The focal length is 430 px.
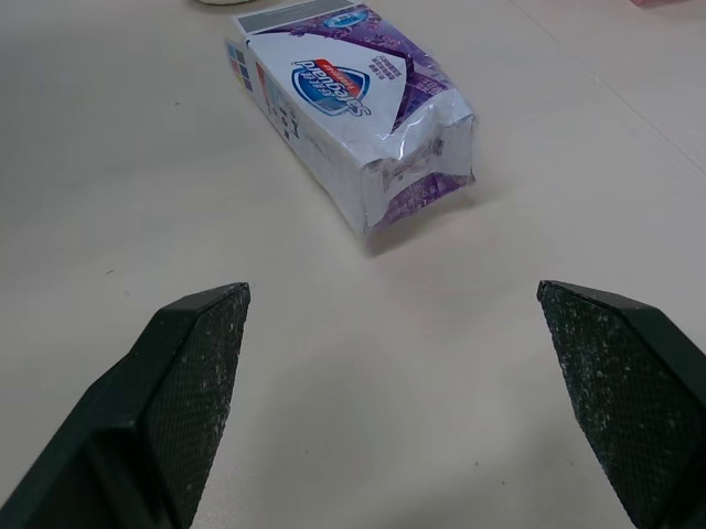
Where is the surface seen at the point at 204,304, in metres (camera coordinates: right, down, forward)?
(-0.027, 0.007, 0.078)

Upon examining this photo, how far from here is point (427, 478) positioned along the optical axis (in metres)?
0.12

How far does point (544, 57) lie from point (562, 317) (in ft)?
0.69

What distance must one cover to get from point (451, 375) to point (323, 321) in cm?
4.7

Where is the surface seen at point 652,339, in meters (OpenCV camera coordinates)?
(0.047, 0.012, 0.067)

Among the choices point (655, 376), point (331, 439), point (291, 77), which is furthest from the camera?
point (291, 77)

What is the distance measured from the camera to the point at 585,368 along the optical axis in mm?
84

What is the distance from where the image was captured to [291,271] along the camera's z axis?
165mm

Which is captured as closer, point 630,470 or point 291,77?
point 630,470

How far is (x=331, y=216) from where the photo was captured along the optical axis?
0.589 feet

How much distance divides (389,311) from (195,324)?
0.308ft

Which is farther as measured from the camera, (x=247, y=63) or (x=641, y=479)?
(x=247, y=63)

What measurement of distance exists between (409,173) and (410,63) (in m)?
0.05

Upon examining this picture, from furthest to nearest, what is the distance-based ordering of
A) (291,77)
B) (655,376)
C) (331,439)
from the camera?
(291,77), (331,439), (655,376)

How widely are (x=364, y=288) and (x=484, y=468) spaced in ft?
0.24

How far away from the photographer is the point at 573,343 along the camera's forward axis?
88 mm

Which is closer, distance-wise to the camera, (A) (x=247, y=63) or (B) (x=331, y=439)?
(B) (x=331, y=439)

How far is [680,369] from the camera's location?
6.2 cm

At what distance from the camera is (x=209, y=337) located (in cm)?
7.7

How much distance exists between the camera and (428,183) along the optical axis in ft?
0.54

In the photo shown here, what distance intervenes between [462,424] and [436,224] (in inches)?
3.31

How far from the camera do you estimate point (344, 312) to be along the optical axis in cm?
15.5

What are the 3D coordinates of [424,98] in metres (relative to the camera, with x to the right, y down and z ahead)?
(0.026, -0.062, 0.161)
